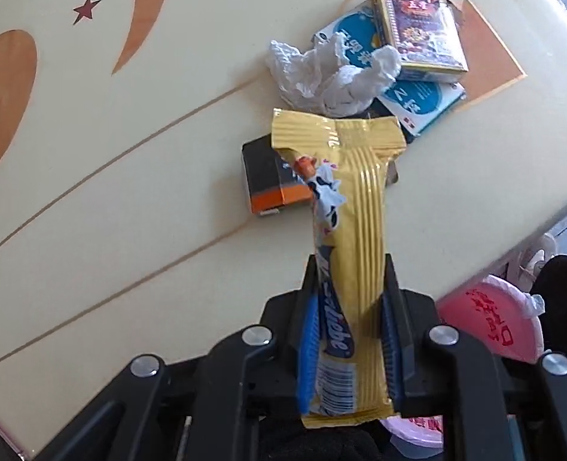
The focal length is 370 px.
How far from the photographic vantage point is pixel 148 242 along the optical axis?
274 mm

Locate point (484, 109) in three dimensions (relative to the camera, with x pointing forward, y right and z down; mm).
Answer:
(252, 160, -95)

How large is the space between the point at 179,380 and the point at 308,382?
0.096ft

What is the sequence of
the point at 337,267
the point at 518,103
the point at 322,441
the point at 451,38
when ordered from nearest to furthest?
the point at 337,267, the point at 451,38, the point at 518,103, the point at 322,441

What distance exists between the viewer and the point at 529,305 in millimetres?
406

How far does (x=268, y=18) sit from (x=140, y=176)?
0.169 m

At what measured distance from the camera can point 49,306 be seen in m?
0.281

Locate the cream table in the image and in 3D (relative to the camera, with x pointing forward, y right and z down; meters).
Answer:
(171, 61), at (0.283, -0.102, -0.139)

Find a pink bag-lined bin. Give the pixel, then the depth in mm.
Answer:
(494,324), 520 mm

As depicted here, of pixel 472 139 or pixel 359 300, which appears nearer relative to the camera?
pixel 359 300

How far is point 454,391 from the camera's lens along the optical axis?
6.2 centimetres

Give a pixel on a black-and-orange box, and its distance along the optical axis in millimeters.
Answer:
(273,182), 239 millimeters

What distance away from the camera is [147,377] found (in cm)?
7.2

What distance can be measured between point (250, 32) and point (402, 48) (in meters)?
0.133

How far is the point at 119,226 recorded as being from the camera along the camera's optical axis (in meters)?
0.277

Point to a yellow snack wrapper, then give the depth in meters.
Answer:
[351, 235], 0.093 meters

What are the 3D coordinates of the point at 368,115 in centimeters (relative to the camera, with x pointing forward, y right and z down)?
(23.6, 5.6, -7.8)

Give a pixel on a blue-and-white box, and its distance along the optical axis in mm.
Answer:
[417,97], 238 mm

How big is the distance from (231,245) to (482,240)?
7.31 inches

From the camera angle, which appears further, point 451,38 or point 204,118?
point 204,118

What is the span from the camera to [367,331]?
99 mm

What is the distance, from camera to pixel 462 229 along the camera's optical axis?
9.81 inches

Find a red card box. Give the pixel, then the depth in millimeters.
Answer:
(420, 29), 219 millimeters
